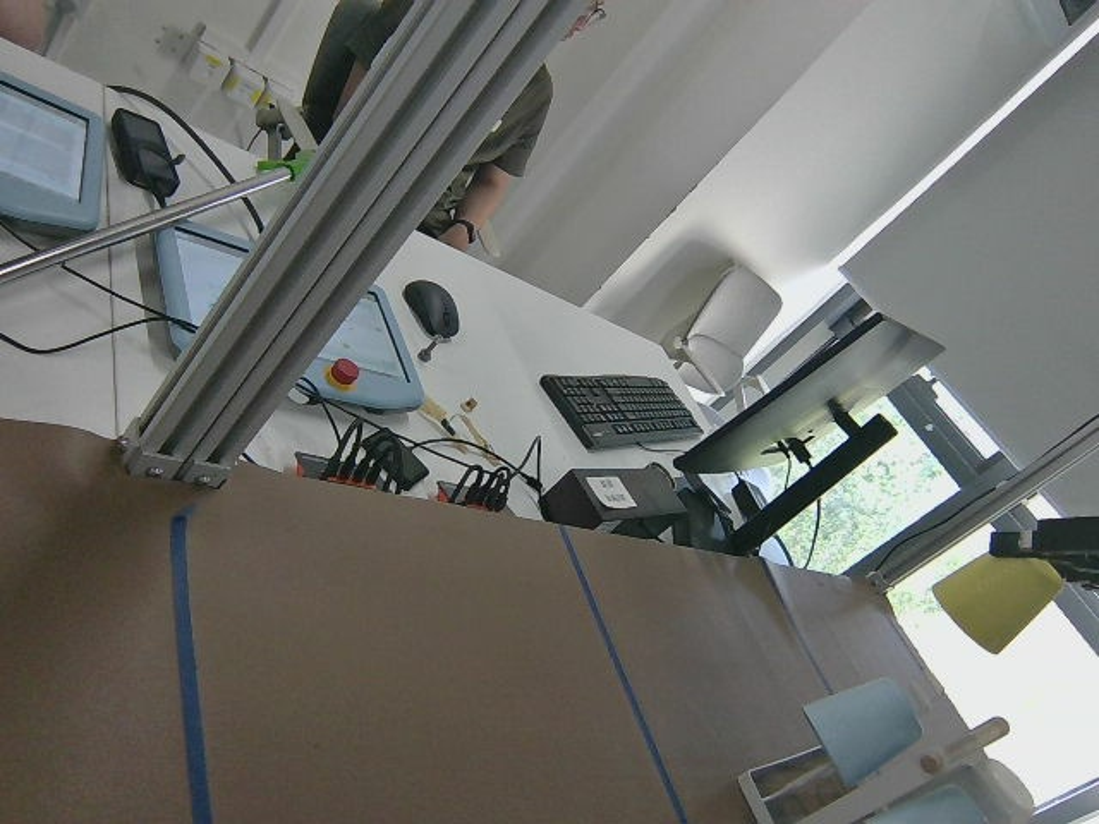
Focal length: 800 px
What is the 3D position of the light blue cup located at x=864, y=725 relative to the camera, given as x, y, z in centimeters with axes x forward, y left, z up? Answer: 69.2, -27.3, -26.8
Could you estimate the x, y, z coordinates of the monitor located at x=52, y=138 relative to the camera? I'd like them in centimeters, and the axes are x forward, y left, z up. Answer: 81.4, 51.0, 28.5
